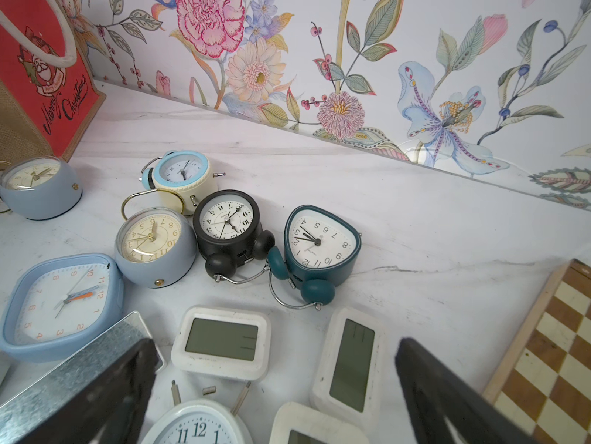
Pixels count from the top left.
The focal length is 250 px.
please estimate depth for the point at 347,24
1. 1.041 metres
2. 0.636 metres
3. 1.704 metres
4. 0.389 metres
4

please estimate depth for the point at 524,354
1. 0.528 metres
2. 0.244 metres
2

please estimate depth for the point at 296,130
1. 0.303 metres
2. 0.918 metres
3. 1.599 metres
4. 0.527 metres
4

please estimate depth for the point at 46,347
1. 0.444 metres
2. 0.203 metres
2

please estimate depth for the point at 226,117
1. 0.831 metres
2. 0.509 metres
2

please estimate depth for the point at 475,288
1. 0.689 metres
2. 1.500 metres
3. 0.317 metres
3

